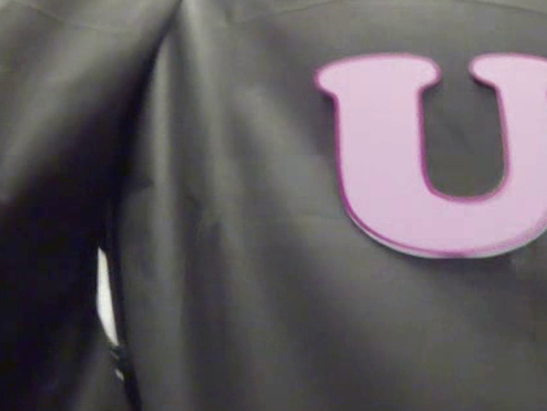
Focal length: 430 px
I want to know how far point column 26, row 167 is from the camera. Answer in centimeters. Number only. 30
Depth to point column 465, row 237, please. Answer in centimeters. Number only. 32
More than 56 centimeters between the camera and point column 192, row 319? No
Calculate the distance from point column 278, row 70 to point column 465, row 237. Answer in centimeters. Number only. 25
